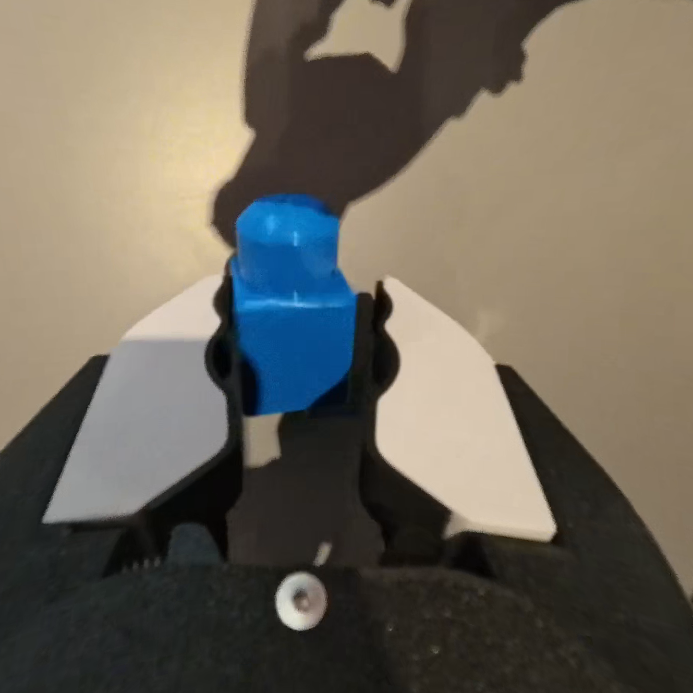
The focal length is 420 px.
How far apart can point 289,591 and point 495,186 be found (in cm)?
16.6

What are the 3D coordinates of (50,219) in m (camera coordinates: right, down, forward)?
(-0.094, -0.040, 0.120)

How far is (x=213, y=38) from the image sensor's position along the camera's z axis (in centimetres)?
12.8

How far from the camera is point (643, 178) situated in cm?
19.6

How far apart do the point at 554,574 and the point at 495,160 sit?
154 mm

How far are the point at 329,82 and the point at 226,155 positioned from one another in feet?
0.153

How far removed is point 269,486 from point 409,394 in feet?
0.297

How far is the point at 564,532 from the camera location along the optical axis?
6.8cm

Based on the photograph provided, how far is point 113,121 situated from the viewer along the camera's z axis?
0.399 feet

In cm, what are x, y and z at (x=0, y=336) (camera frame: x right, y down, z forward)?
(-10.8, -0.3, 12.0)

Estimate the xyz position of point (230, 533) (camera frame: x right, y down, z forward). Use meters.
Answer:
(-0.043, 0.066, 0.153)

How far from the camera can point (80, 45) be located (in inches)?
4.54

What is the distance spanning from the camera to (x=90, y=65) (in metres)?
0.117

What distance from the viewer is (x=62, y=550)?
0.184 ft

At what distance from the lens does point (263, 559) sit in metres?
0.158

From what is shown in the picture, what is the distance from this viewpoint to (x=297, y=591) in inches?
2.12
